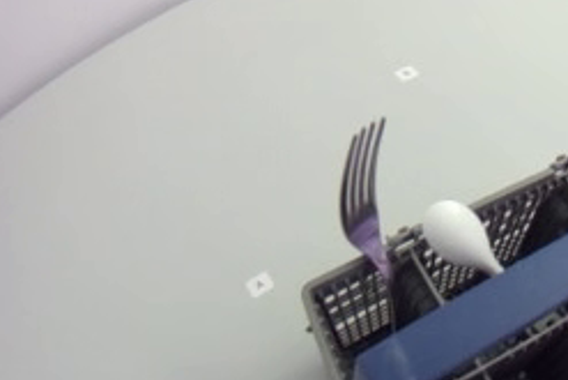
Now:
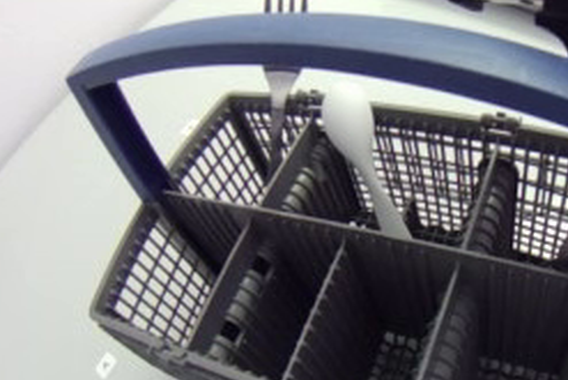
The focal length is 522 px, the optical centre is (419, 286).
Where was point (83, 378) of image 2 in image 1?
[228, 291]
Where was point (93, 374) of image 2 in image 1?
[242, 289]
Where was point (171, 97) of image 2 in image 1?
[388, 28]
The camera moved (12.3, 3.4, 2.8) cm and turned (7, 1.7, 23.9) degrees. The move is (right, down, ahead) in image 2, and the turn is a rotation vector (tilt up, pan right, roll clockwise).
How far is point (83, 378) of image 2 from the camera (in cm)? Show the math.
In image 1: (228, 291)
Lens distortion: too large to triangulate
Depth ~ 32.9 cm
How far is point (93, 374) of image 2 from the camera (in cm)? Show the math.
In image 1: (242, 289)
Lens distortion: too large to triangulate
Depth ~ 33.0 cm
